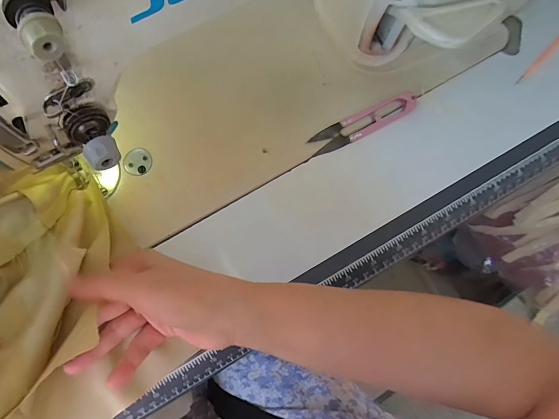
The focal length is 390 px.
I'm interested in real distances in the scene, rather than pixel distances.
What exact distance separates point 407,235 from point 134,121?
253mm

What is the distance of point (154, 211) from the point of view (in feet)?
1.046

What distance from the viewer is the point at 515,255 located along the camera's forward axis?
2.035ft

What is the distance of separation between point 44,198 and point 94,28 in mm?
172

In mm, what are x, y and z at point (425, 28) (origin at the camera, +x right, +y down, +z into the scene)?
(94, -118, 284)

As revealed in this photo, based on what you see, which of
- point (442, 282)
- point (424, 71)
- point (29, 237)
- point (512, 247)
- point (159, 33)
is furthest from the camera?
point (442, 282)

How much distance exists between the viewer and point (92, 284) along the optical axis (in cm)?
23.6

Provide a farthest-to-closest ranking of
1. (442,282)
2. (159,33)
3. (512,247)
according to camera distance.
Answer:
(442,282)
(512,247)
(159,33)

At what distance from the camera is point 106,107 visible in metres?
0.210

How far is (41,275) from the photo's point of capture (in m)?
0.238

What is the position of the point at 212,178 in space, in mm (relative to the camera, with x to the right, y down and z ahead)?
(-61, -26, 342)

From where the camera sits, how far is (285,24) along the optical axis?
1.275ft

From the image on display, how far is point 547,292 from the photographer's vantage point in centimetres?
57.1

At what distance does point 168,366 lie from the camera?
11.13 inches

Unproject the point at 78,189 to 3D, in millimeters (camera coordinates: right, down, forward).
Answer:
(-168, -17, 307)

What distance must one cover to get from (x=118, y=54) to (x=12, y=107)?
0.057m

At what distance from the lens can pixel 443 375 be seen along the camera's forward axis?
257 millimetres

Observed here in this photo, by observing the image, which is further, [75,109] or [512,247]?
[512,247]

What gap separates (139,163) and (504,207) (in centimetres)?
53.5

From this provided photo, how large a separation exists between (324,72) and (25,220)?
0.939 feet

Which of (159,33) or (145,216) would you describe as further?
(145,216)

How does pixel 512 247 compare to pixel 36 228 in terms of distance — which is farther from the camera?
pixel 512 247

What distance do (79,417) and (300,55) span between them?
14.34 inches
